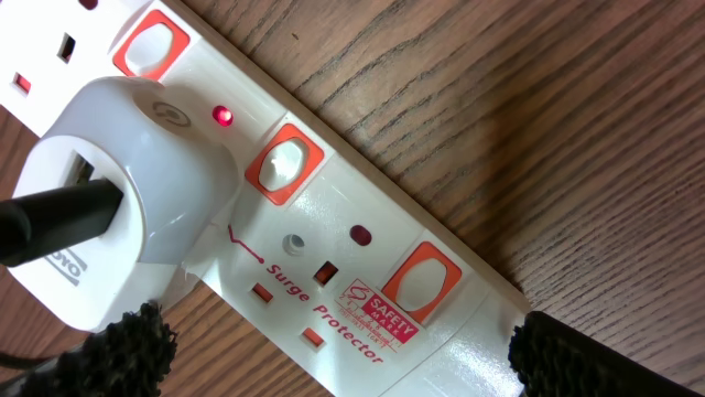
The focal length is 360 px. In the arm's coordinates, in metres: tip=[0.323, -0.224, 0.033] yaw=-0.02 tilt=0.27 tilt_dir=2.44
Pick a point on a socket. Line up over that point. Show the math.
Socket: pixel (332, 265)
Spot straight below the gripper: (359, 298)
Error right in the picture ≈ -0.009 m
Error up in the picture ≈ 0.011 m
Picture right, in the arm's axes = (cos(yaw), sin(yaw)) = (cos(-0.02), sin(-0.02)) = (1.000, -0.020)
Picture up, in the arm's axes = (-sin(yaw), cos(yaw)) = (0.020, 1.000)
Move = error right × picture right + error up × picture up = -0.009 × (1.000, -0.020) + 0.011 × (0.020, 1.000) = (-0.009, 0.011) m
Goal = tip + move = (0.323, -0.224) + (-0.009, 0.011) = (0.314, -0.213) m
Length of the move = √((-0.009)² + 0.011²) = 0.014 m
Lined up already (within 0.02 m)? 0.014 < 0.02, so yes
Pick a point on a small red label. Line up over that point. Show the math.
Small red label: pixel (380, 312)
Spot straight below the gripper: (359, 298)
Error right in the picture ≈ 0.006 m
Error up in the picture ≈ -0.004 m
Picture right, in the arm's axes = (cos(yaw), sin(yaw)) = (cos(-0.02), sin(-0.02)) = (1.000, -0.020)
Picture up, in the arm's axes = (-sin(yaw), cos(yaw)) = (0.020, 1.000)
Move = error right × picture right + error up × picture up = 0.006 × (1.000, -0.020) + (-0.004) × (0.020, 1.000) = (0.006, -0.004) m
Goal = tip + move = (0.323, -0.224) + (0.006, -0.004) = (0.329, -0.228) m
Length of the move = √(0.006² + (-0.004)²) = 0.007 m
Lined up already (within 0.02 m)? 0.007 < 0.02, so yes
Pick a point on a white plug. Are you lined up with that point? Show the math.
White plug: pixel (133, 210)
Spot straight below the gripper: (359, 298)
Error right in the picture ≈ -0.046 m
Error up in the picture ≈ 0.035 m
Picture right, in the arm's axes = (cos(yaw), sin(yaw)) = (cos(-0.02), sin(-0.02)) = (1.000, -0.020)
Picture up, in the arm's axes = (-sin(yaw), cos(yaw)) = (0.020, 1.000)
Move = error right × picture right + error up × picture up = -0.046 × (1.000, -0.020) + 0.035 × (0.020, 1.000) = (-0.045, 0.036) m
Goal = tip + move = (0.323, -0.224) + (-0.045, 0.036) = (0.278, -0.188) m
Length of the move = √((-0.045)² + 0.036²) = 0.058 m
Lined up (within 0.02 m)? 0.058 ≥ 0.02, so no
